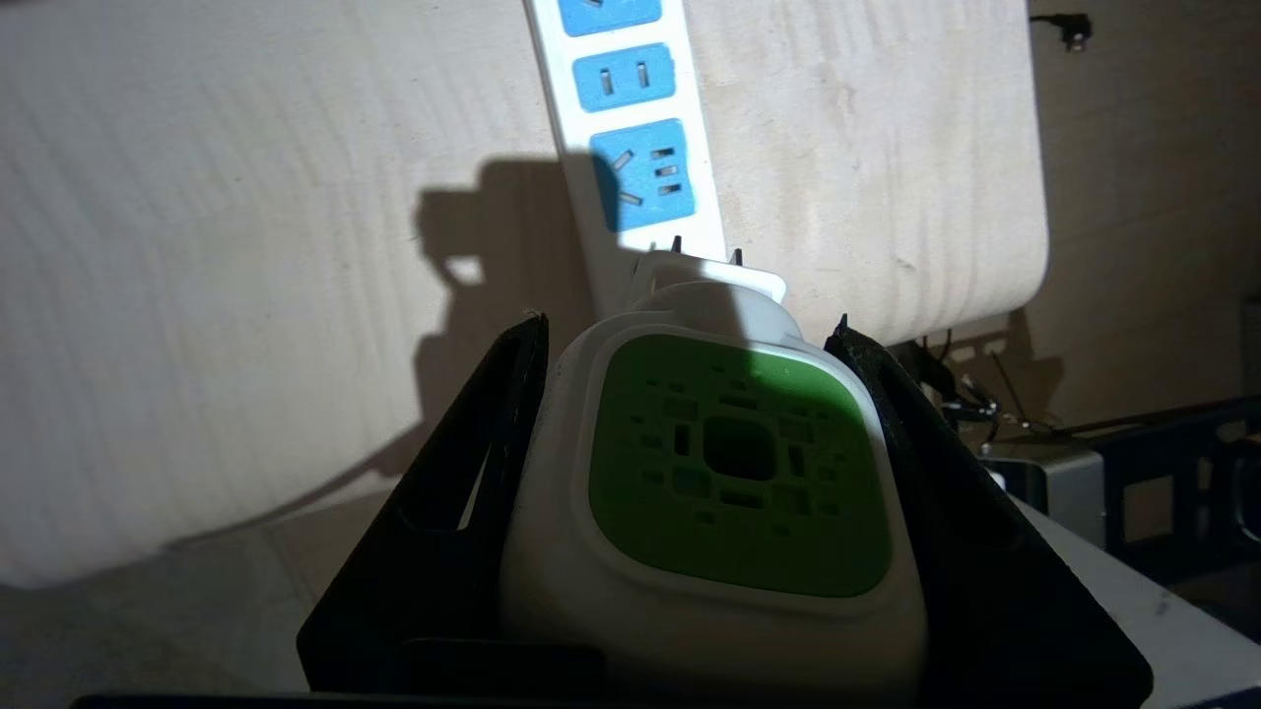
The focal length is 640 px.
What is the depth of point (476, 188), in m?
0.248
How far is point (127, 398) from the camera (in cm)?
24.5
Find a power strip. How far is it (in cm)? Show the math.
Position in the image: (611, 42)
Endpoints: (561, 159), (704, 128)
Size in the image = √((704 − 561)² + (159 − 128)²) = 146 px
True size ≈ 5.1 cm
Depth = focal length × true size ÷ size in the image = 640 × 5.1 ÷ 146 = 22.4 cm
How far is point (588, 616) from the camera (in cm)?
6.9
